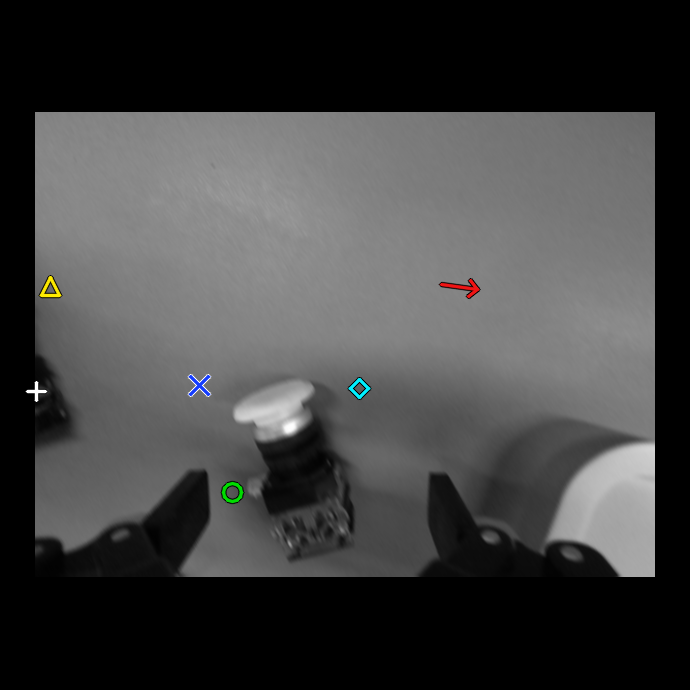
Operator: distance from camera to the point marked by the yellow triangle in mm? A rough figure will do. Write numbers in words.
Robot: one hundred ninety-four millimetres
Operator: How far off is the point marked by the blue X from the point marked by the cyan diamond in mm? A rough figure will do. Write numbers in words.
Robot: eighty-three millimetres
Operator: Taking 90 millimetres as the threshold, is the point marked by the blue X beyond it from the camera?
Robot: yes
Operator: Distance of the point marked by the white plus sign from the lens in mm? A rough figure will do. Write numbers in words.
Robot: one hundred eighty-five millimetres
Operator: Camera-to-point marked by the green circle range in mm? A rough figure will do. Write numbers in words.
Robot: two hundred millimetres
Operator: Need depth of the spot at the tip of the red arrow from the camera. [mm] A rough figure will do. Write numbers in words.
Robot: one hundred eighty-four millimetres
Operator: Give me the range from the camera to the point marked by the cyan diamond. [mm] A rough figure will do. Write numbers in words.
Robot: one hundred ninety-one millimetres
